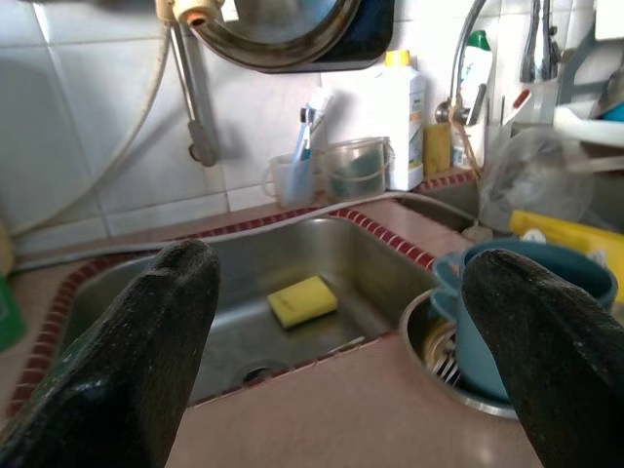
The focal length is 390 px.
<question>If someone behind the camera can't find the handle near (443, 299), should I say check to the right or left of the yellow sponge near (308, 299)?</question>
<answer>right</answer>
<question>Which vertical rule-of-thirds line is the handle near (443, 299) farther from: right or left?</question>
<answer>left</answer>
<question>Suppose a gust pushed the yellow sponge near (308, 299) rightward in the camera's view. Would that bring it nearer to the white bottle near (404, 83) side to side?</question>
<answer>yes</answer>
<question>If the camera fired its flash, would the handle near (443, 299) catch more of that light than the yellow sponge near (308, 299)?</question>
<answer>yes</answer>
